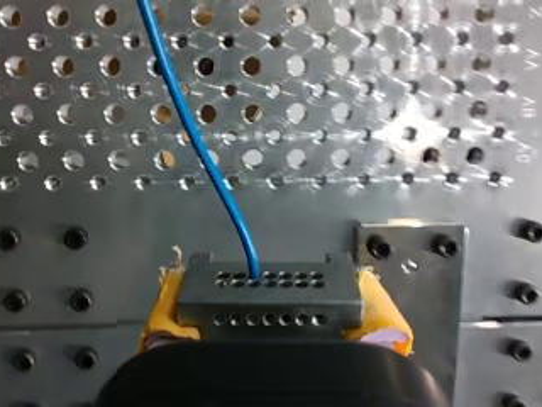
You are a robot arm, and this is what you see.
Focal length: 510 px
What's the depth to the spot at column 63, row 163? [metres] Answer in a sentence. The spot at column 63, row 163 sits 0.228 metres from the camera.
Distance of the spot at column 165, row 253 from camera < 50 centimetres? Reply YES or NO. YES
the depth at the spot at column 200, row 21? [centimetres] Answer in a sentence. The spot at column 200, row 21 has a depth from the camera of 21.8 centimetres.
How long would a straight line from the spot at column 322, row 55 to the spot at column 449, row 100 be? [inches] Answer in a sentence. Measured in 3D, the distance from the spot at column 322, row 55 to the spot at column 449, row 100 is 2.4 inches.
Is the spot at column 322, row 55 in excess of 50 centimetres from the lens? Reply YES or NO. NO
